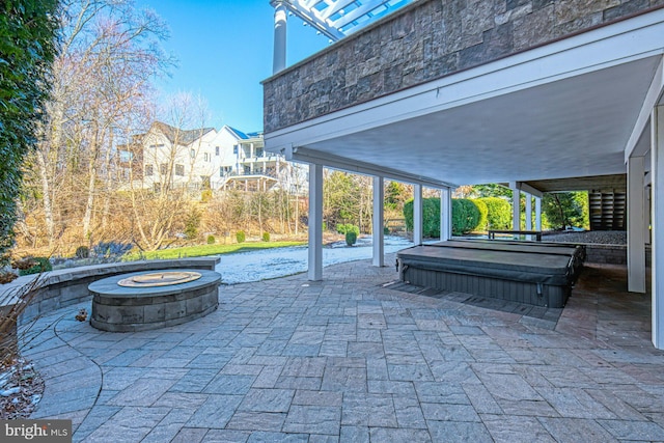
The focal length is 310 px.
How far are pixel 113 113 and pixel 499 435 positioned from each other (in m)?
11.3

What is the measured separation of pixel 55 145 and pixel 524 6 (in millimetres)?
10172

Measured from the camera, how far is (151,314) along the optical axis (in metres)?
3.44

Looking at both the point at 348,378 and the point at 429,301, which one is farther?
the point at 429,301

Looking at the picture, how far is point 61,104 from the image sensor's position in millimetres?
8094

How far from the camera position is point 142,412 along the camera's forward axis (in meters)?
1.93

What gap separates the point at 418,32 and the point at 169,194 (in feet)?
31.0

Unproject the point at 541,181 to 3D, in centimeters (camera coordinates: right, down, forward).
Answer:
(666, -129, 984)

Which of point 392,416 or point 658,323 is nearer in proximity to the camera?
point 392,416

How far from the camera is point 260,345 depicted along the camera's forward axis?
2.98 metres

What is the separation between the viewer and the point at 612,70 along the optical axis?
2424mm

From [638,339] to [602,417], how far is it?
1.86 metres

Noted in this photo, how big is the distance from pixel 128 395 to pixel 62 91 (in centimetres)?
943

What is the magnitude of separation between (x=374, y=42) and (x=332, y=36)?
481 centimetres

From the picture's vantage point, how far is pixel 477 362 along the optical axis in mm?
2604

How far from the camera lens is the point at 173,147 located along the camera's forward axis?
10.7m

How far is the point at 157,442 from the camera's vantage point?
1.65 meters

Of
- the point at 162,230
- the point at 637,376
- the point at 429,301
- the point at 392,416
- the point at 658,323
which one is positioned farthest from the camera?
the point at 162,230

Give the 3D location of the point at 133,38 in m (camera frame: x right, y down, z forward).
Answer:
(-5.94, -5.46, 9.23)

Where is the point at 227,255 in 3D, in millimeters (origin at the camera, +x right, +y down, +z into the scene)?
(-3152, 1035, 9336)

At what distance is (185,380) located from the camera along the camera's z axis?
2324 millimetres

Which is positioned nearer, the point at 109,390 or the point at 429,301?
the point at 109,390

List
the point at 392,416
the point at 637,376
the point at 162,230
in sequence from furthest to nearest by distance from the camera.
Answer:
the point at 162,230, the point at 637,376, the point at 392,416
